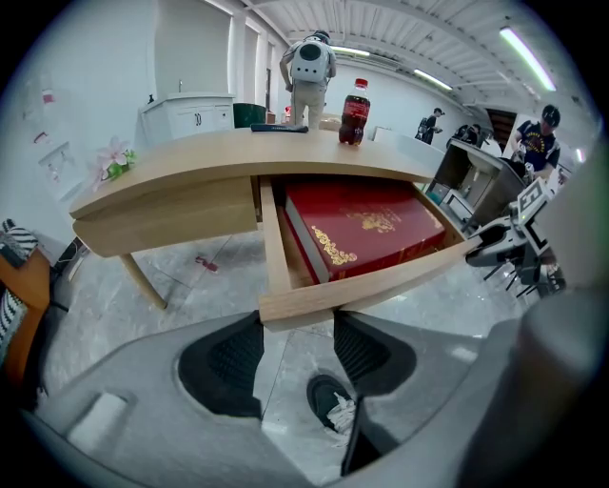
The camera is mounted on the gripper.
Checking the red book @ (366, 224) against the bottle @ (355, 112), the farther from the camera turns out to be the bottle.
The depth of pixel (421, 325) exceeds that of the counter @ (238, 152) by 25.8 cm.
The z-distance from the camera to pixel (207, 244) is 62.1 cm.
